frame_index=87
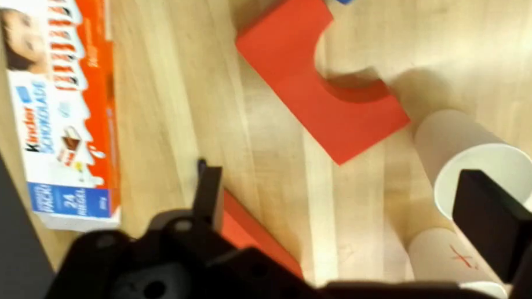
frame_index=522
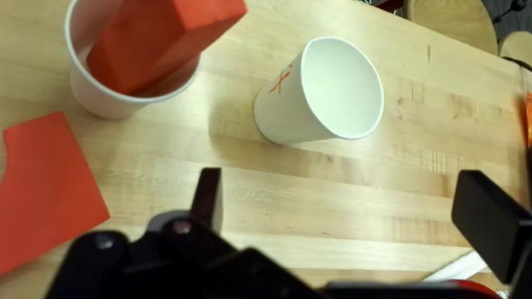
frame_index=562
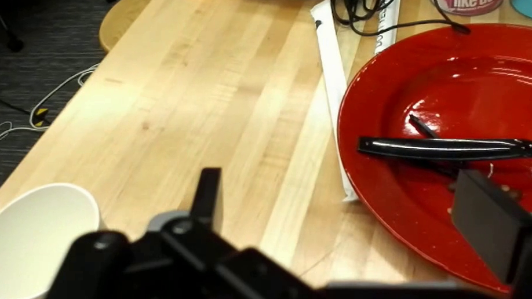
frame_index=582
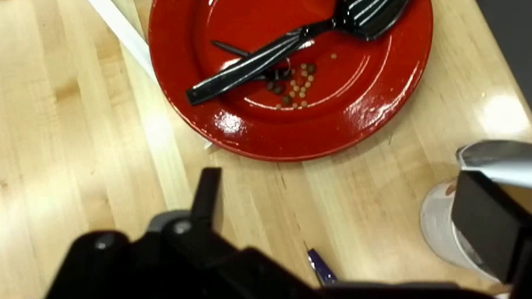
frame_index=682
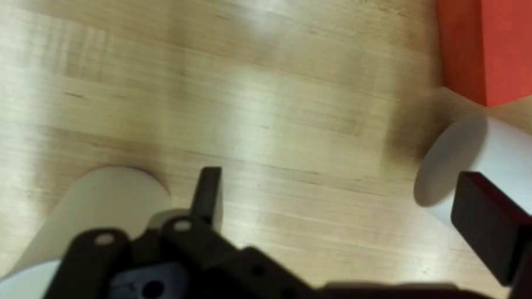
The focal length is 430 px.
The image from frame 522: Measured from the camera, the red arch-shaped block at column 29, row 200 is 24.9 centimetres away.
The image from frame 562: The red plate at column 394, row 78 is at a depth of 40.4 centimetres.
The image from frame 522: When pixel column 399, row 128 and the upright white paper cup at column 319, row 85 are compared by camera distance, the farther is pixel column 399, row 128.
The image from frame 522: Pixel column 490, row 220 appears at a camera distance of 13.8 centimetres.
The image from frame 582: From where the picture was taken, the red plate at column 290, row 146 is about 38.3 centimetres away.
